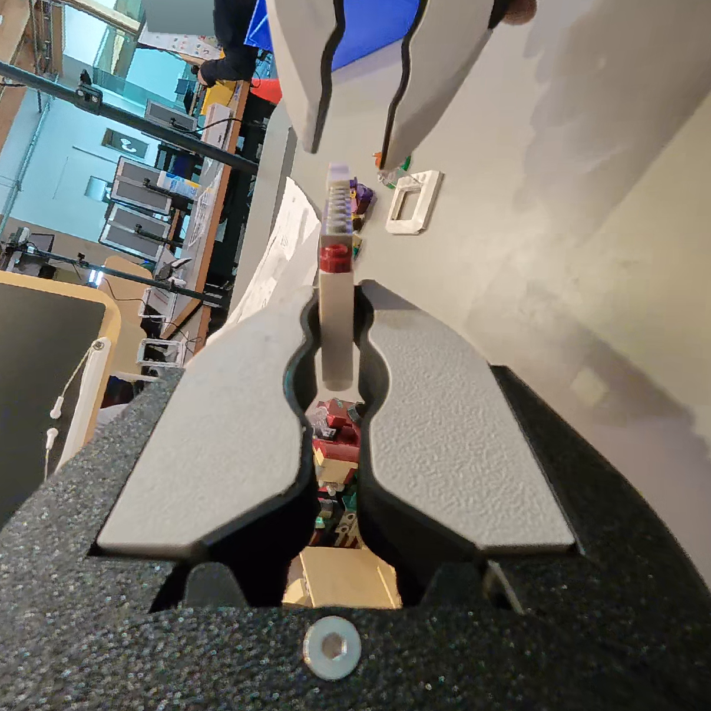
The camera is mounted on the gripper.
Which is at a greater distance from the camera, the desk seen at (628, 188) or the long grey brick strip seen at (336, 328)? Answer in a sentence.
It would be the desk.
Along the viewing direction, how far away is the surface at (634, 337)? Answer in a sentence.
The camera is 16.8 cm from the surface at (634, 337).
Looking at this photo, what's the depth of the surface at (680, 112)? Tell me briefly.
Roughly 17.0 cm from the viewpoint.
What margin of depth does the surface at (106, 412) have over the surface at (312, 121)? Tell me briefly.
by 204.8 cm
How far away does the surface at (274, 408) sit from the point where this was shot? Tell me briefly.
8.5 cm or so.
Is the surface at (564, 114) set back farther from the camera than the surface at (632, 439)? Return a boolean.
True
